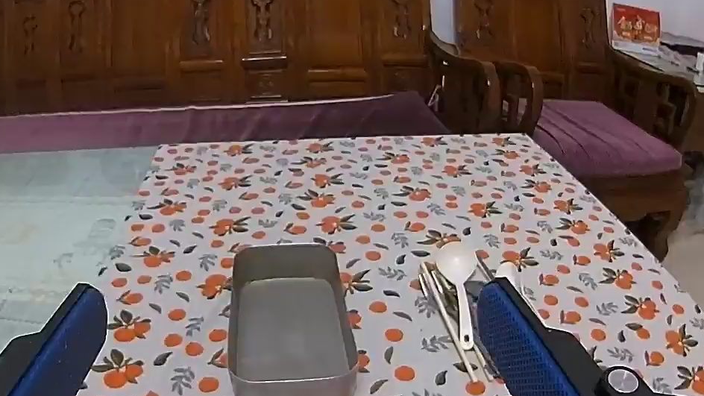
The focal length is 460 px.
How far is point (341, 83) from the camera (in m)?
1.58
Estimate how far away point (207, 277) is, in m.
0.58
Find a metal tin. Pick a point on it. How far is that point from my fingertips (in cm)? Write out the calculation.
Where the fingertips would meet: pixel (290, 275), depth ≈ 13.1 cm
Metal tin: pixel (290, 350), depth ≈ 46.2 cm
Ahead = object depth - fingertip depth = 46.2 - 13.1 = 33.1 cm
Right of the fingertips ≈ -0.1 cm
Down from the fingertips ≈ 17.4 cm
Distance = sqrt(ahead^2 + right^2 + down^2) = sqrt(33.1^2 + (-0.1)^2 + 17.4^2) = 37.4 cm
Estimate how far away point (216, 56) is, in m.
1.57
